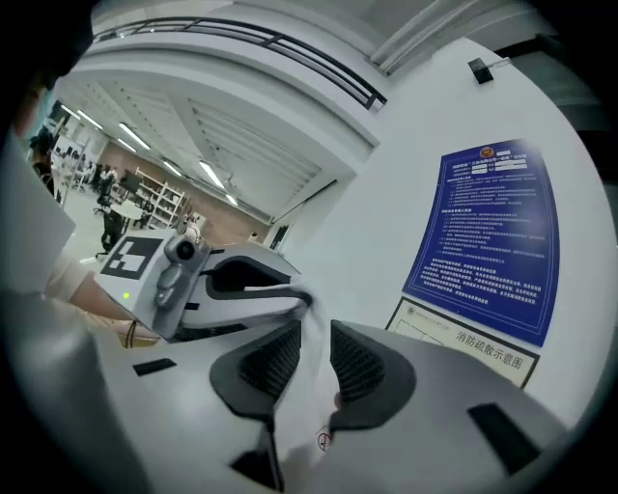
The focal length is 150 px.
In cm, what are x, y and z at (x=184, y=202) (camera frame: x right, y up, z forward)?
(-552.1, 202.5, 497.4)

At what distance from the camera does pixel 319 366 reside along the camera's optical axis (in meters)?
0.399

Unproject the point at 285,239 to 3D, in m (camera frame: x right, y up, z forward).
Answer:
(-0.398, 0.132, 2.102)

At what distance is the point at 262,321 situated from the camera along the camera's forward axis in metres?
0.097

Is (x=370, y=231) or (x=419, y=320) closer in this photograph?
(x=419, y=320)

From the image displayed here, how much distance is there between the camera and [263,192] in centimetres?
335.4

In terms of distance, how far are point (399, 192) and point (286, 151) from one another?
4.738 ft

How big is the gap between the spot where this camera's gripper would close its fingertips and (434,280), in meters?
0.301

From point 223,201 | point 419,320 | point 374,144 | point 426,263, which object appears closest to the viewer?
point 419,320

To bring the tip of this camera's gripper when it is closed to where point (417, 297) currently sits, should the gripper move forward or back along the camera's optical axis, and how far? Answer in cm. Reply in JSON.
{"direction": "forward", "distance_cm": 16.3}

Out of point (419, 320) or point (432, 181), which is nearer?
point (419, 320)

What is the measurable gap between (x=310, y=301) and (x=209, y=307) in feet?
0.267

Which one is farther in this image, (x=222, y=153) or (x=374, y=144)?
(x=222, y=153)

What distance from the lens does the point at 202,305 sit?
0.320 feet

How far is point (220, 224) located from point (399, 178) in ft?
22.247

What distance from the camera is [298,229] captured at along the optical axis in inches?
65.83

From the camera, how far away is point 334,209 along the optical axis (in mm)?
980

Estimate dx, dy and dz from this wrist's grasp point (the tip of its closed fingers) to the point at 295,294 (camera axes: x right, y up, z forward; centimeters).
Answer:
(-0.6, 1.8, 0.1)

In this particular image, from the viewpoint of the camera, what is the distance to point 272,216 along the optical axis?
607.2 cm

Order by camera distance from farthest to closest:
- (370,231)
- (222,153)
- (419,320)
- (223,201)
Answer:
1. (223,201)
2. (222,153)
3. (370,231)
4. (419,320)

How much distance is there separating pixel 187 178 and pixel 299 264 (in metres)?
7.288

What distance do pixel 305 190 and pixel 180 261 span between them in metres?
2.094

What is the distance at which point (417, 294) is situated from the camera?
0.896 feet

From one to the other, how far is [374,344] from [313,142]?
1.052 metres

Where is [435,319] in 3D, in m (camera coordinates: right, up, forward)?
(0.236, -0.136, 0.214)

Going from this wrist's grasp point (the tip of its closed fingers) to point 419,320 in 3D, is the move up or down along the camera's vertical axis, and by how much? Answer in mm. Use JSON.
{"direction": "down", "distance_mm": 94}

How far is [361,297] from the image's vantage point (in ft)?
1.358
